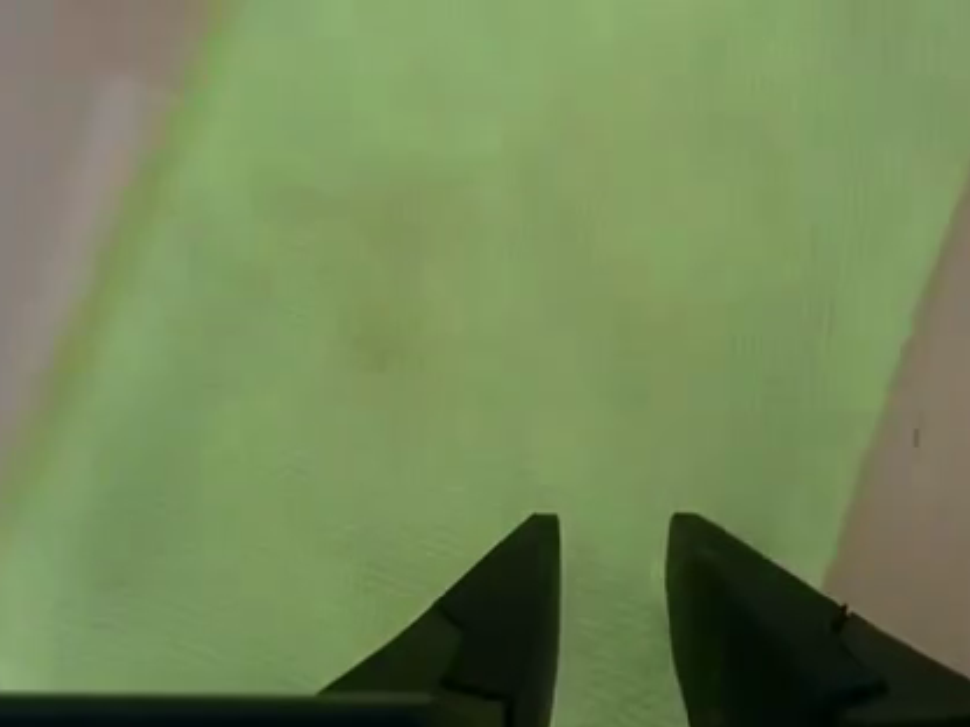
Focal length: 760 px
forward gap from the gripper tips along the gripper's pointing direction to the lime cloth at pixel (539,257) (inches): 2
